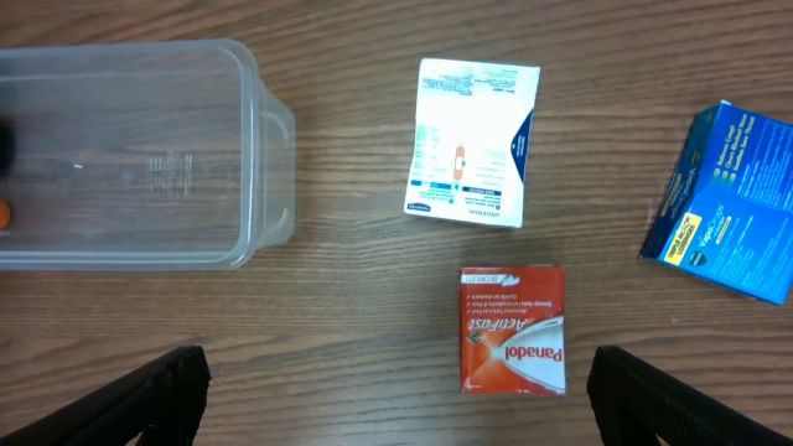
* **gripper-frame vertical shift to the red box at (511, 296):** down: 9.0 cm
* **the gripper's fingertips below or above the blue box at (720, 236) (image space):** below
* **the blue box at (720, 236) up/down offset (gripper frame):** down: 4.5 cm
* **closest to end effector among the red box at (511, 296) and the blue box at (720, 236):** the red box
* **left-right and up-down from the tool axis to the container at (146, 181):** left: 21.2 cm, then down: 4.0 cm
